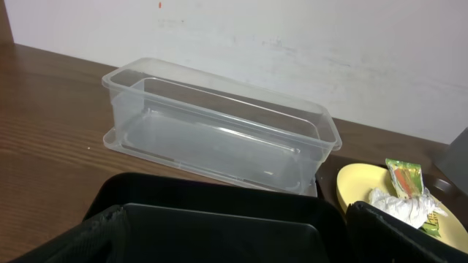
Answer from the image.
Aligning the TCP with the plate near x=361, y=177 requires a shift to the right.
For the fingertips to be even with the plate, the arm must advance 0.263m.
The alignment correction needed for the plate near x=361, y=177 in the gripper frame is 0.218m right and 0.180m down.
